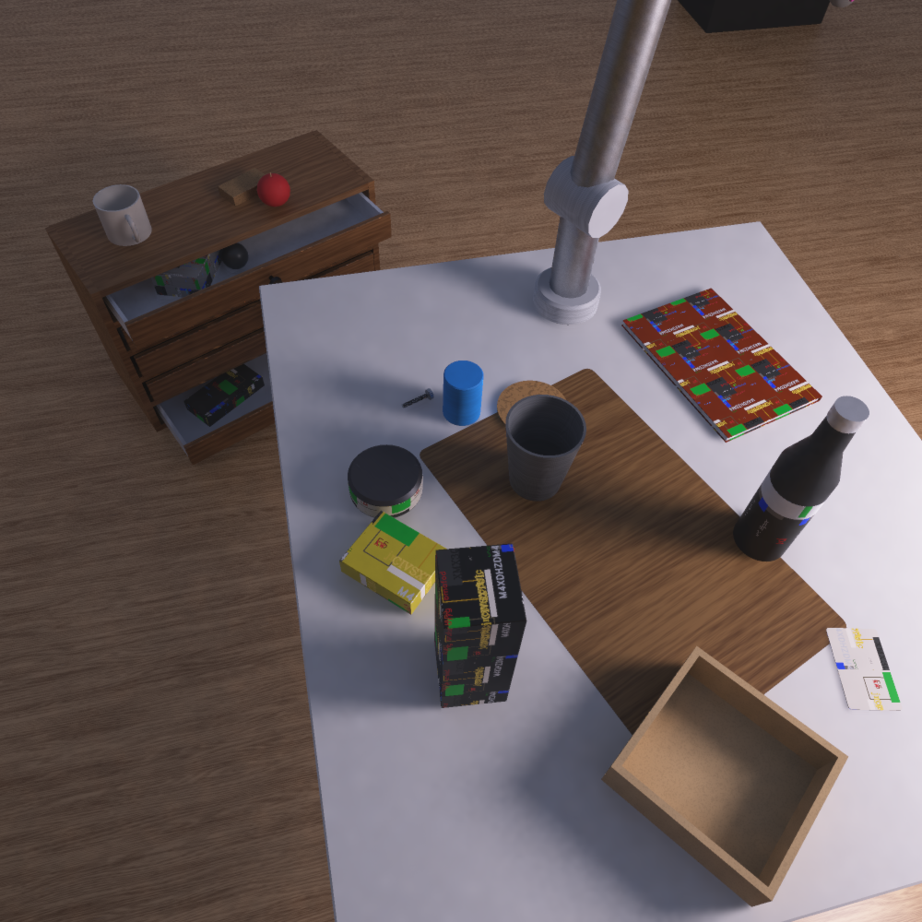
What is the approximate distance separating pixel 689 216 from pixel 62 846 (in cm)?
229.5

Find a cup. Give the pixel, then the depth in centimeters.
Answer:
[543, 436], 87.7 centimeters

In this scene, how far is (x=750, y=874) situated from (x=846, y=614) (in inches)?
12.32

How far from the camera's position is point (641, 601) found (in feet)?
2.64

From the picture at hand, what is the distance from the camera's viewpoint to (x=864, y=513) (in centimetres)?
88.2

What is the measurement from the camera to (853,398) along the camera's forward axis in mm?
675

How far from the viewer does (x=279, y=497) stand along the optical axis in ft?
5.64

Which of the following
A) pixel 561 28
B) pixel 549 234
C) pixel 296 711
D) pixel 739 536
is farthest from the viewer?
pixel 561 28

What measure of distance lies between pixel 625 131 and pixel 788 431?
418 mm

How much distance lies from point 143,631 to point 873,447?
4.422 ft

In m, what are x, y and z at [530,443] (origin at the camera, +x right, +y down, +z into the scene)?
(0.082, -0.021, 0.885)

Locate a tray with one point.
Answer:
(727, 776)

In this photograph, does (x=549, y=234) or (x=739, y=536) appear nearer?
(x=739, y=536)

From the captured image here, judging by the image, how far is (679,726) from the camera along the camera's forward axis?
726 millimetres

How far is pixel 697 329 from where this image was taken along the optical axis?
1038mm

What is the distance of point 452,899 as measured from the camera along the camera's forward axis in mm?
638

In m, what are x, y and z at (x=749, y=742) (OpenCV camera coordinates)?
(0.276, 0.270, 0.719)

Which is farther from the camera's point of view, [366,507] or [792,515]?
[366,507]

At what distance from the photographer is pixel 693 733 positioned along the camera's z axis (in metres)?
0.72
